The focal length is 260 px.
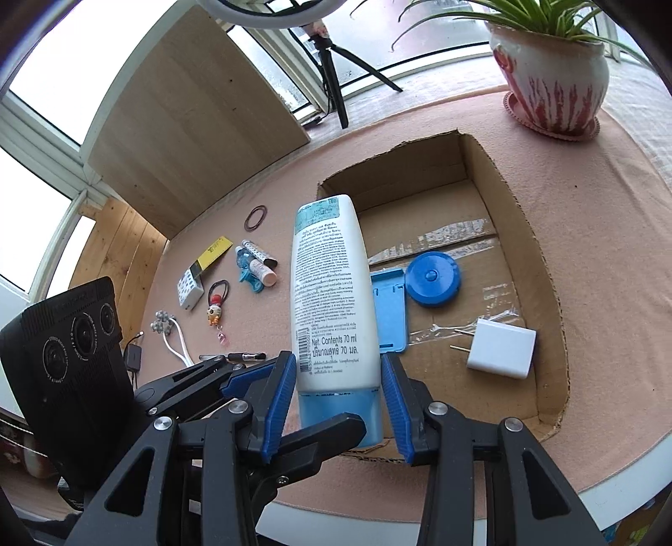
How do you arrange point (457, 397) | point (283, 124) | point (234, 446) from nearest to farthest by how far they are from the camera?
point (234, 446) → point (457, 397) → point (283, 124)

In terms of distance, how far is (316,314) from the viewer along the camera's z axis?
0.12 meters

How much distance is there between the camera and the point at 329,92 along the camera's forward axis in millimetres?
388

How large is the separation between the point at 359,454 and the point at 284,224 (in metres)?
0.32

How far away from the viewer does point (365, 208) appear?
0.29 metres

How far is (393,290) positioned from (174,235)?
0.72m

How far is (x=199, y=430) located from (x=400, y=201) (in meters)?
0.28

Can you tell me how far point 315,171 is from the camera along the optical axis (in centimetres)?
39.0

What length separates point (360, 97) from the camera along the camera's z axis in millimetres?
443

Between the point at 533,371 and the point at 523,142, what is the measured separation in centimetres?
26.7

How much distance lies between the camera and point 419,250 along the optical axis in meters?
0.23

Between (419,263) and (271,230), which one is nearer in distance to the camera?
(419,263)

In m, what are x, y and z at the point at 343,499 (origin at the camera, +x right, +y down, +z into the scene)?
(0.006, 0.192, 0.182)

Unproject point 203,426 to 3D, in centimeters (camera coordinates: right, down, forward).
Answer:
(-4.4, 4.4, 6.8)

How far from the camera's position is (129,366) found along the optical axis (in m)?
0.48

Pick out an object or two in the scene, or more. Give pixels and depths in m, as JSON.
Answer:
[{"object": "flat blue plastic stand", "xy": [389, 313], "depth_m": 0.222}, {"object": "white boxy plug adapter", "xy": [502, 349], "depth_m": 0.146}, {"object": "cartoon badge reel", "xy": [214, 313], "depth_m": 0.359}, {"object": "cardboard box", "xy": [542, 269], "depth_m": 0.125}, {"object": "white lotion tube", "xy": [330, 290], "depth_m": 0.123}, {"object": "round blue disc", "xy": [433, 279], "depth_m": 0.206}]

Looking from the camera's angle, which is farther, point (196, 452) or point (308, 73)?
point (308, 73)

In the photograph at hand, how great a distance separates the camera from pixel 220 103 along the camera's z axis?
369 millimetres
